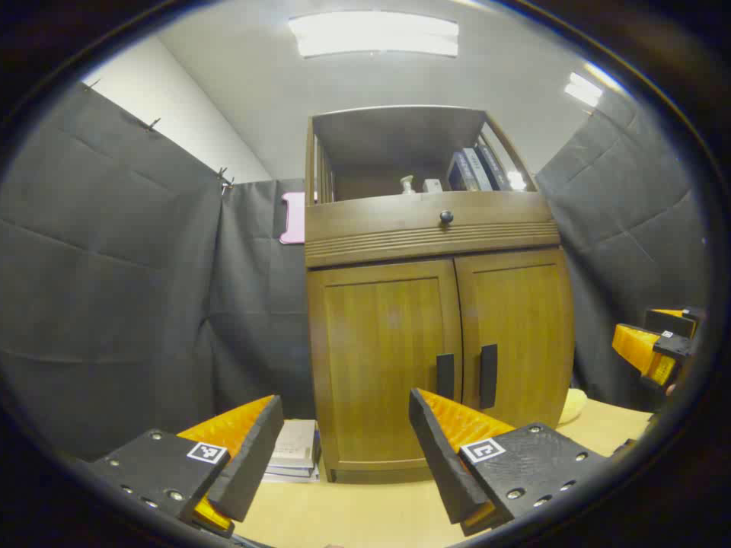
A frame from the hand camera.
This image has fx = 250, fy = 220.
Q1. Determine the distance from the point at 408,355 to the point at 250,257. Use meters.
A1. The distance from the point at 408,355 to the point at 250,257 is 0.689 m.

Q2. Please tell me the depth of the point at 253,387 as seen from the camera. Use meters.
A2. The depth at the point at 253,387 is 0.673 m.

Q3. Can you measure the point at 250,342 to the point at 184,338, in meters?
A3. From the point at 250,342 to the point at 184,338 it is 0.236 m.

Q4. which one is more distant the point at 250,257 or the point at 408,355
A4. From the camera's viewpoint, the farther of the point at 250,257 and the point at 408,355 is the point at 250,257.

Q5. In this picture, how far from the camera is the point at 250,342, in meters?
A5. The point at 250,342 is at a depth of 0.704 m.

Q6. In this picture, how far from the camera is the point at 250,373, in meters?
A6. The point at 250,373 is at a depth of 0.684 m.

